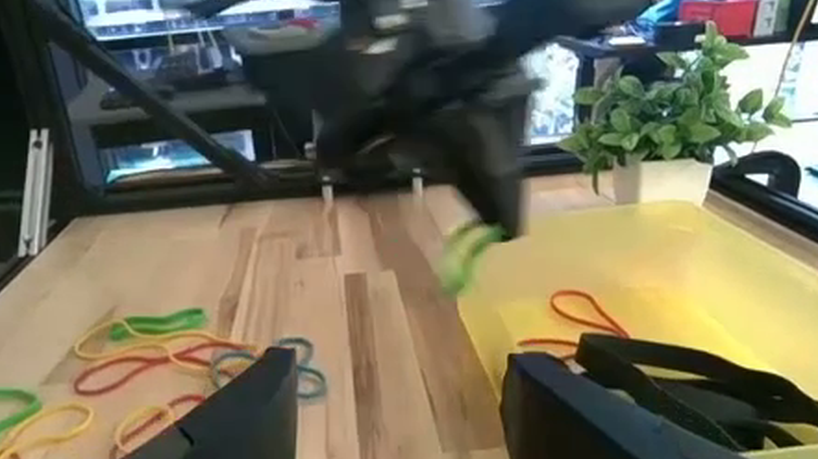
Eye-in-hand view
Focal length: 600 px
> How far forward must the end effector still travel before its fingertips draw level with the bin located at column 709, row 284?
29.4cm
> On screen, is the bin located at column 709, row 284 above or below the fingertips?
above
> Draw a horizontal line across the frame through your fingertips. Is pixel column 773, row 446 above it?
no
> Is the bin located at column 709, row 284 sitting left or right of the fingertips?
right
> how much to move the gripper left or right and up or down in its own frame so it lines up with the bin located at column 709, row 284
right 24.4cm / down 10.4cm
